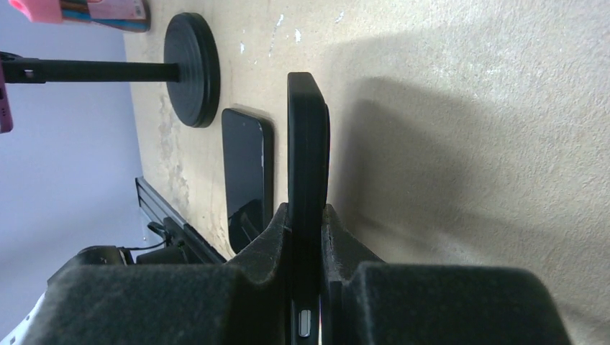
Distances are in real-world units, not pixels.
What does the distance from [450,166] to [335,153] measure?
0.072 m

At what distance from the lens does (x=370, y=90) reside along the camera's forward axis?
0.535ft

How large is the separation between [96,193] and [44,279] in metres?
0.181

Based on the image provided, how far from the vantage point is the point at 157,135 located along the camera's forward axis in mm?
480

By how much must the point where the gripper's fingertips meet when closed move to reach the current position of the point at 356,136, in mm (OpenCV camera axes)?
(27, -38, 26)

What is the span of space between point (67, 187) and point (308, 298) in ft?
2.054

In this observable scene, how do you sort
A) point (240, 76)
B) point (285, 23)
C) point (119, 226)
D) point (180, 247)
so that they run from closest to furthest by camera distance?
1. point (285, 23)
2. point (240, 76)
3. point (180, 247)
4. point (119, 226)

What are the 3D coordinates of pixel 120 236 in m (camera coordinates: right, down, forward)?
(-0.395, 0.123, 0.643)

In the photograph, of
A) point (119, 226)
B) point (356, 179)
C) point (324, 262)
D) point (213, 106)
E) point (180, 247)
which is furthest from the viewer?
point (119, 226)

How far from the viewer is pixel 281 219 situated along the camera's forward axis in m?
0.117

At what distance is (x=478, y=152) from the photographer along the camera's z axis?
12.8 centimetres

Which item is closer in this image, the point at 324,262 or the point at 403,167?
the point at 324,262

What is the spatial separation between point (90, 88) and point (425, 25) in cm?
59.5

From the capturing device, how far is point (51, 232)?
1.826ft

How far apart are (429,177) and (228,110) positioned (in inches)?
7.15

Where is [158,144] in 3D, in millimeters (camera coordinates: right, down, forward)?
(-237, -52, 484)

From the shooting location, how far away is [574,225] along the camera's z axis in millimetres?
108

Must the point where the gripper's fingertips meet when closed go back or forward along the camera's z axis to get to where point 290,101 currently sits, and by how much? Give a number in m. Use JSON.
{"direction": "back", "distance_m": 0.049}

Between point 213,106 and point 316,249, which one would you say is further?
point 213,106

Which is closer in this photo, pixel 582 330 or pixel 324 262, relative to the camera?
pixel 324 262

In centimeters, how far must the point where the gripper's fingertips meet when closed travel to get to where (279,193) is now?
10.0

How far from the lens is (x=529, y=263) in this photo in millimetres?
121

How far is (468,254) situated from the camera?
0.456 ft

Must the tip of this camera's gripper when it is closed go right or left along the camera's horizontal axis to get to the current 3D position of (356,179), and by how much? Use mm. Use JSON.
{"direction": "right", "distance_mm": 28}

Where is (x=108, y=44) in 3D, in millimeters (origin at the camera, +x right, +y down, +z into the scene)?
(-350, -229, 533)

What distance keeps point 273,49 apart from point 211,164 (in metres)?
0.164

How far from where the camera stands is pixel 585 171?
103 mm
